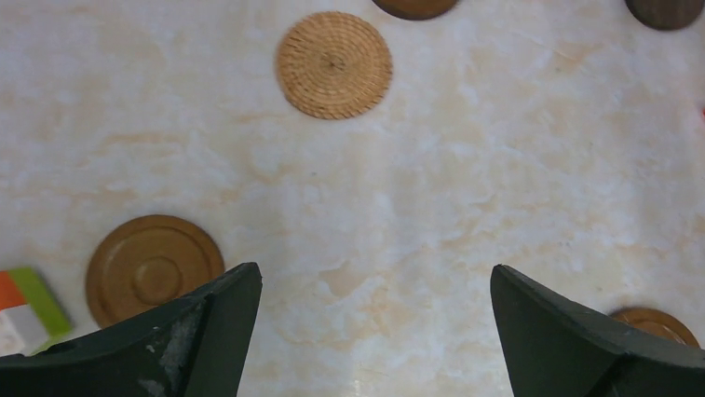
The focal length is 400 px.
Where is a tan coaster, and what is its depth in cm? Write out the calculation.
Position in the image: (655, 321)
Opposite edges: (619, 310), (692, 335)
Size in pixels = sqrt((692 - 619)^2 + (335 - 310)^2) = 77 px
True size ≈ 6.8 cm
Depth = focal length * true size / size in pixels = 400 * 6.8 / 77 = 35.3 cm
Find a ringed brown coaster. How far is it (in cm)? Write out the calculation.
Position in the image: (334, 65)
Opposite edges: (277, 65), (391, 65)
Size in pixels = 391 - 277 = 114 px
True size ≈ 10.6 cm
Depth = focal length * true size / size in pixels = 400 * 10.6 / 114 = 37.2 cm
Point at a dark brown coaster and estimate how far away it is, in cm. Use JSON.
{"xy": [663, 20], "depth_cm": 41.1}
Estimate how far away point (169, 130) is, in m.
0.356
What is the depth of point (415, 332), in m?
0.350
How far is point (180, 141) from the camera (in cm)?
35.6
